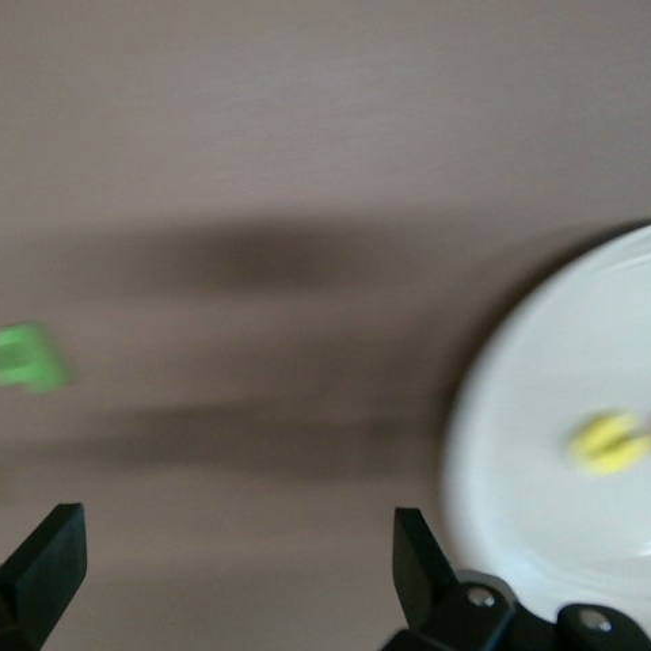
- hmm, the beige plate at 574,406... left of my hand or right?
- Right
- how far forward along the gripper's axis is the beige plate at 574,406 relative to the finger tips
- Roughly 0.061 m
